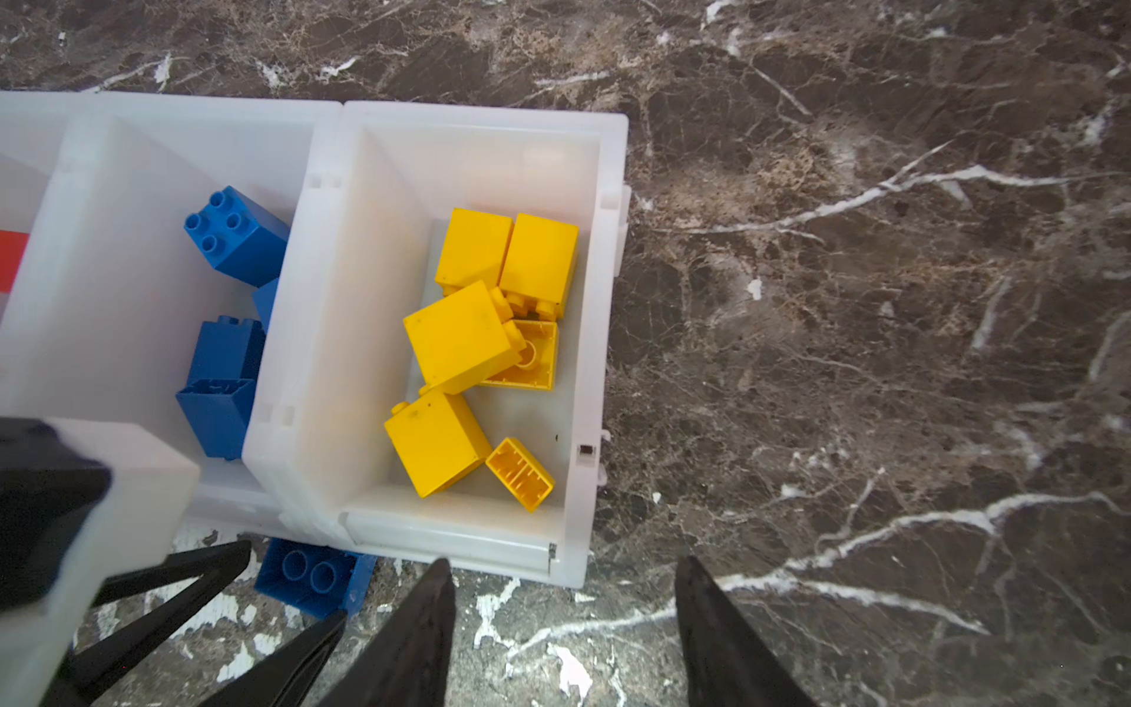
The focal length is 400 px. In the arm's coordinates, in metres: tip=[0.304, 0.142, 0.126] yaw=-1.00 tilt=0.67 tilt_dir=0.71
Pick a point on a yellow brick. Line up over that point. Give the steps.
Yellow brick: at (442, 445)
Where the gripper would land: (572, 534)
Gap right in the image: about -0.063 m
Gap up in the image: about 0.028 m
Image right, in the arm's axes = (cos(yaw), sin(yaw)) = (cos(-1.00), sin(-1.00)) = (0.540, -0.841)
Image up, in the arm's axes = (-sin(yaw), cos(yaw)) = (0.841, 0.540)
Move = gap right * image right + gap up * image up = -0.063 * (0.540, -0.841) + 0.028 * (0.841, 0.540) = (-0.010, 0.068) m
Target = tip + move = (0.304, 0.142) + (-0.010, 0.068) = (0.294, 0.210) m
Distance to move = sqrt((-0.010)^2 + 0.068^2) = 0.069 m
Lined up to begin with (within 0.02 m)? 0.069 >= 0.02, so no
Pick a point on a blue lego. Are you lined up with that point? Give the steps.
Blue lego: at (316, 578)
Where the gripper would land: (572, 534)
Gap right in the image: about -0.130 m
Gap up in the image: about -0.031 m
Image right, in the arm's axes = (cos(yaw), sin(yaw)) = (cos(-1.00), sin(-1.00)) = (0.540, -0.841)
Image up, in the arm's axes = (-sin(yaw), cos(yaw)) = (0.841, 0.540)
Move = gap right * image right + gap up * image up = -0.130 * (0.540, -0.841) + (-0.031) * (0.841, 0.540) = (-0.096, 0.093) m
Target = tip + move = (0.304, 0.142) + (-0.096, 0.093) = (0.208, 0.235) m
Distance to move = sqrt((-0.096)^2 + 0.093^2) = 0.134 m
Lined up (within 0.02 m)? 0.134 >= 0.02, so no
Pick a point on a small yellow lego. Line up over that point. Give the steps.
Small yellow lego: at (539, 263)
Where the gripper would land: (572, 534)
Gap right in the image: about -0.017 m
Gap up in the image: about 0.110 m
Image right, in the arm's axes = (cos(yaw), sin(yaw)) = (cos(-1.00), sin(-1.00)) = (0.540, -0.841)
Image up, in the arm's axes = (-sin(yaw), cos(yaw)) = (0.841, 0.540)
Move = gap right * image right + gap up * image up = -0.017 * (0.540, -0.841) + 0.110 * (0.841, 0.540) = (0.083, 0.074) m
Target = tip + move = (0.304, 0.142) + (0.083, 0.074) = (0.387, 0.216) m
Distance to move = sqrt(0.083^2 + 0.074^2) = 0.111 m
Lined up to begin with (within 0.02 m)? 0.111 >= 0.02, so no
